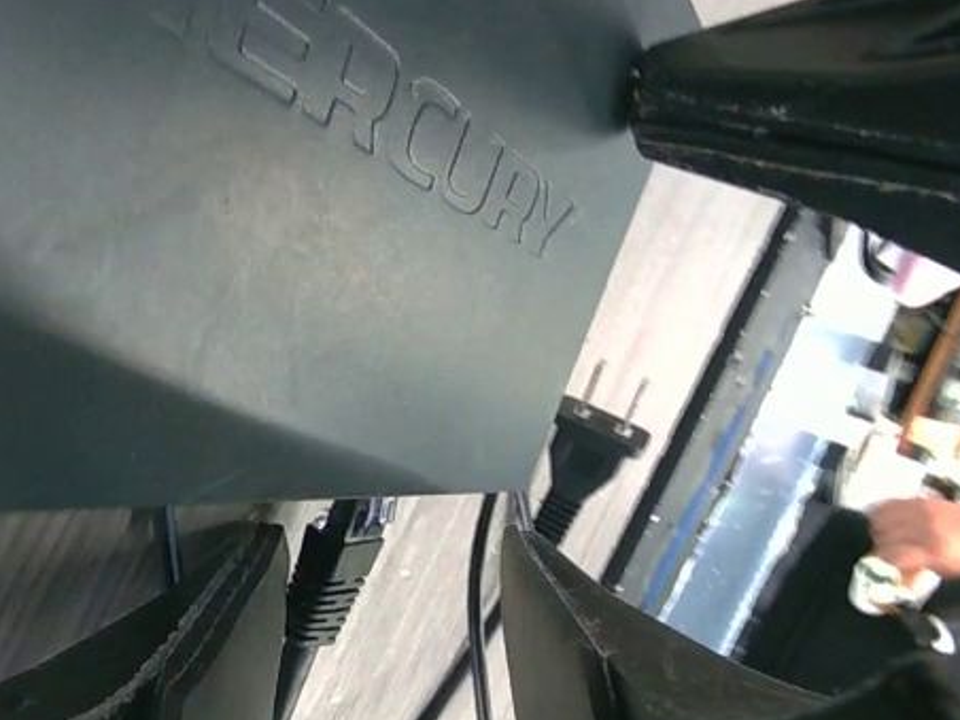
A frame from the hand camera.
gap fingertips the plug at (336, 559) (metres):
0.009
